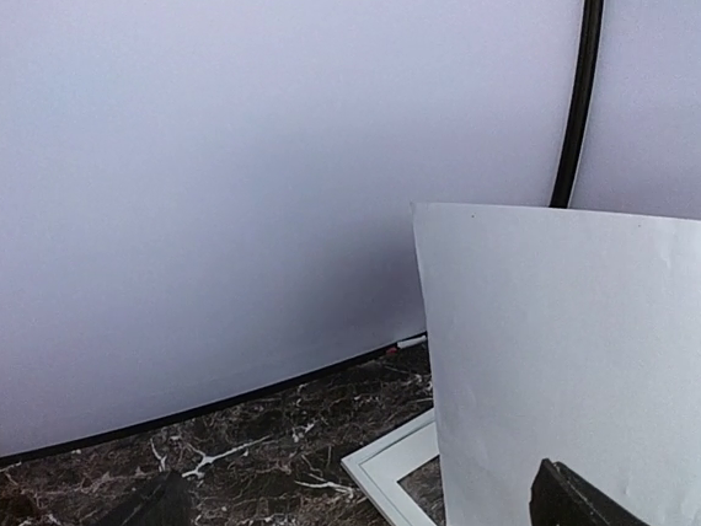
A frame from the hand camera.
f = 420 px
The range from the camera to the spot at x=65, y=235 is 43 centimetres.
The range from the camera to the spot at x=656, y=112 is 61 centimetres.
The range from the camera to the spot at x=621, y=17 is 60 centimetres.
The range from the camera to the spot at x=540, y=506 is 8 centimetres.
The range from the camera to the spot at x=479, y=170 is 71 centimetres.
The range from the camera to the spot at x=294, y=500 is 49 centimetres.
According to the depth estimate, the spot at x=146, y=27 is 37 centimetres from the camera.
